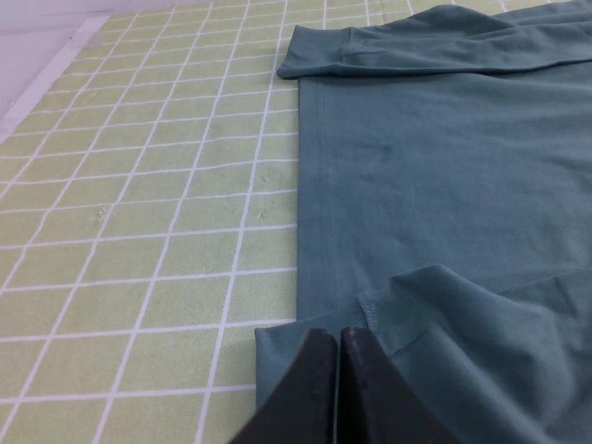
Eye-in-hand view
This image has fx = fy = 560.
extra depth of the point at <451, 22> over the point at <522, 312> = 261 millimetres
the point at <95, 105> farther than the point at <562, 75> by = 91 millimetres
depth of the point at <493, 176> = 363 millimetres
